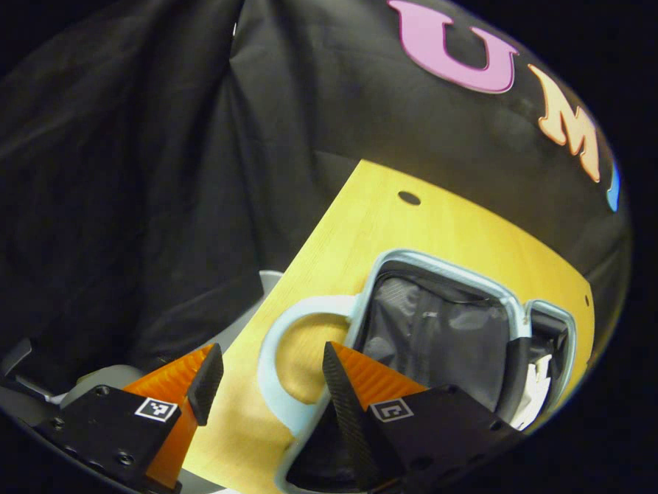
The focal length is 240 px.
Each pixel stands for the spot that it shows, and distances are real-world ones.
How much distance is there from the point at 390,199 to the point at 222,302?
0.627 meters

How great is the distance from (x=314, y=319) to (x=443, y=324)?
0.160m

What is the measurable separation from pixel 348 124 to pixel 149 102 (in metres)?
0.500

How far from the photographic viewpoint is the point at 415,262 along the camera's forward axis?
0.912ft

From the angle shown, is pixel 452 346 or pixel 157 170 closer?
pixel 452 346

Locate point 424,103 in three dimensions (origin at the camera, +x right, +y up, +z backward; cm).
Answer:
(26.5, 39.7, -45.4)

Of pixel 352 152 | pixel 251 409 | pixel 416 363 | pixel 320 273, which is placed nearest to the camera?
pixel 251 409

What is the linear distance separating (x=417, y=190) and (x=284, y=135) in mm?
402

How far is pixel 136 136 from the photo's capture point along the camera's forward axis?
30.8cm

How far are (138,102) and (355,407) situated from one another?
60.0 cm

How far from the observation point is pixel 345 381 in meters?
0.099

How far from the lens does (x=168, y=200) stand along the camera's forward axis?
447mm

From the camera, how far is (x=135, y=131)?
30.2 centimetres

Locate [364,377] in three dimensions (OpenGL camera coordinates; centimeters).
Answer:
(2.1, -7.2, -9.9)

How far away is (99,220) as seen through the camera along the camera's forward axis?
291mm

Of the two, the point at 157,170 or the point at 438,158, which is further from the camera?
the point at 438,158

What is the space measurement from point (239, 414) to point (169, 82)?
67.4 cm

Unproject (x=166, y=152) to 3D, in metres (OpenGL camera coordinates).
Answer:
(-0.348, 0.249, -0.395)

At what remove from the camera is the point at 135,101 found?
0.869 ft

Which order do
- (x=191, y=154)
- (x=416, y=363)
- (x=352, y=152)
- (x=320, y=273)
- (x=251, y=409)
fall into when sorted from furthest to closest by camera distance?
(x=352, y=152) → (x=191, y=154) → (x=320, y=273) → (x=416, y=363) → (x=251, y=409)

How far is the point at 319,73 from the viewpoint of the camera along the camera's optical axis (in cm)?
46.4

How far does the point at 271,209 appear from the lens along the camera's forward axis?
2.588 feet
